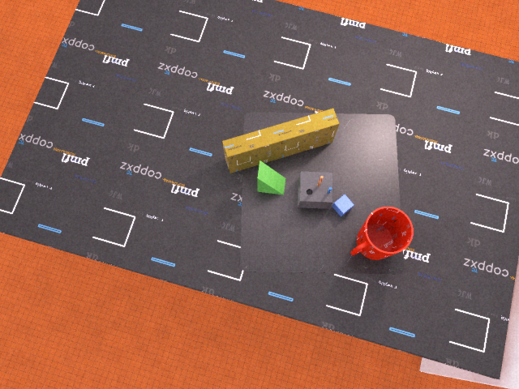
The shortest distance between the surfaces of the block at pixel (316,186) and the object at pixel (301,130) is 61 mm.
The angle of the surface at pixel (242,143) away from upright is 90°.
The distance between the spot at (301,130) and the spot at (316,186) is 129 mm.
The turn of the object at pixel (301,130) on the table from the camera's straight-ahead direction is 71°.
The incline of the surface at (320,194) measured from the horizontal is 0°.
